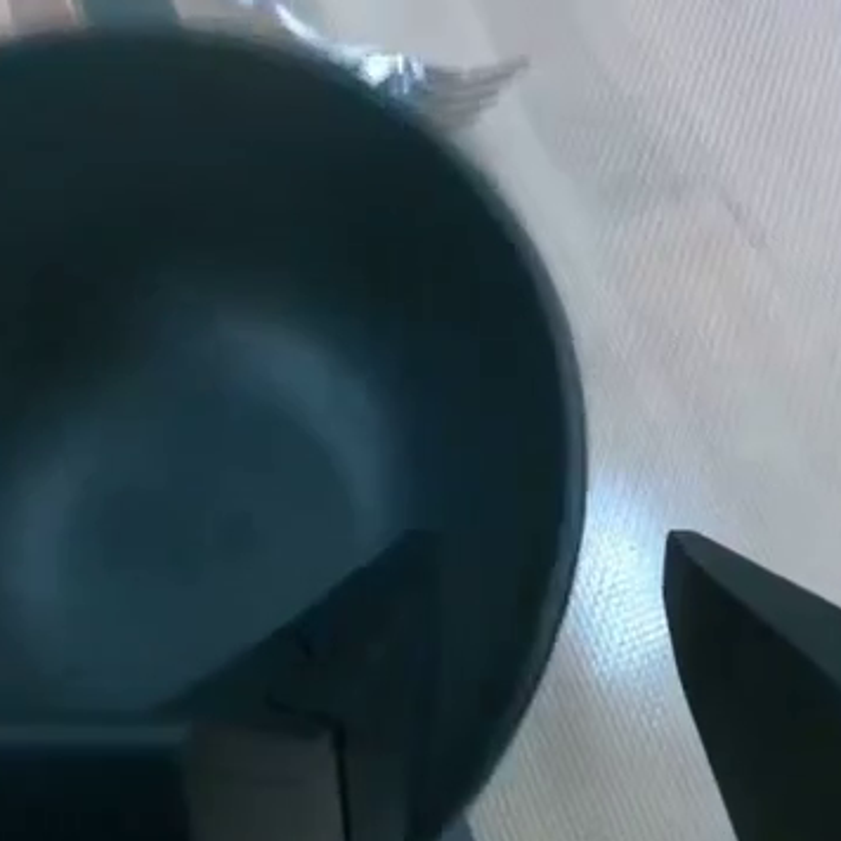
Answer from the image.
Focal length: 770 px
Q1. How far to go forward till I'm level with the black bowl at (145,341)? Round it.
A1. The black bowl at (145,341) is 5 cm ahead.

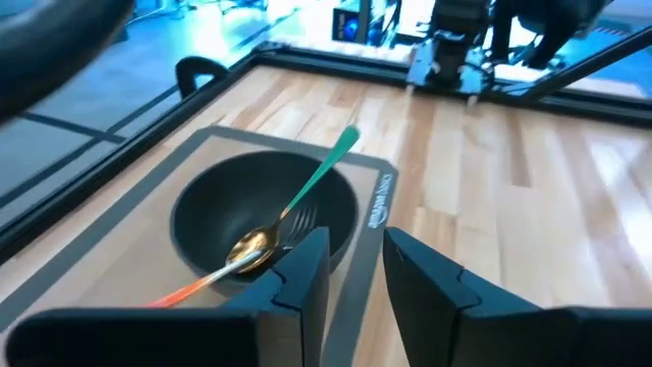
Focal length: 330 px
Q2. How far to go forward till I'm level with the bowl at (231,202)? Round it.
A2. The bowl at (231,202) is 20 cm ahead.

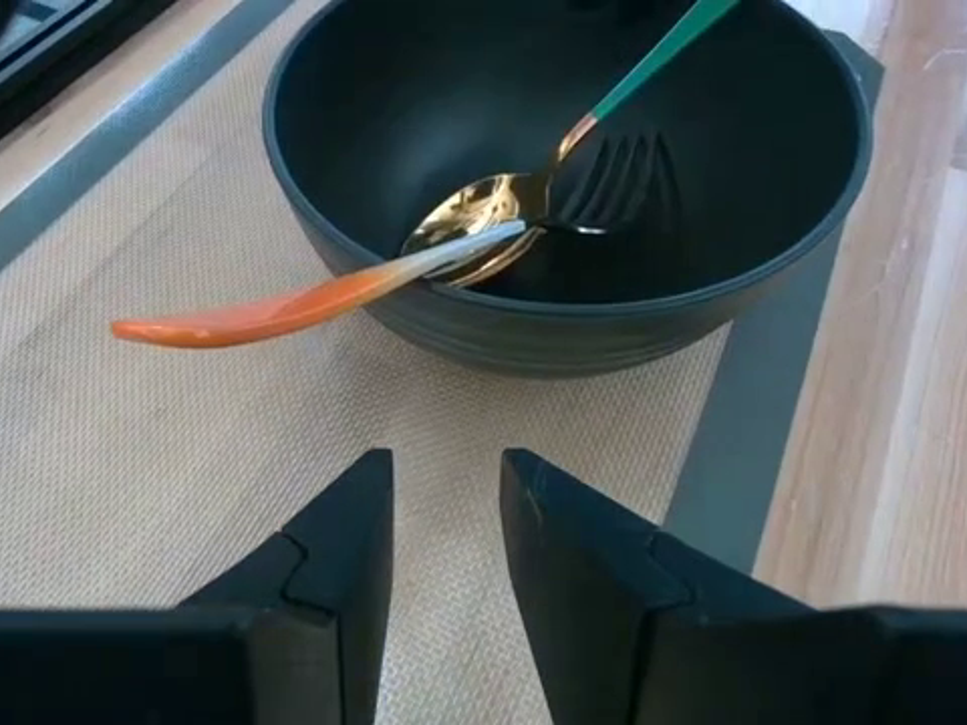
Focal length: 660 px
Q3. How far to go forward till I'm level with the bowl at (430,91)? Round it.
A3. The bowl at (430,91) is 15 cm ahead.

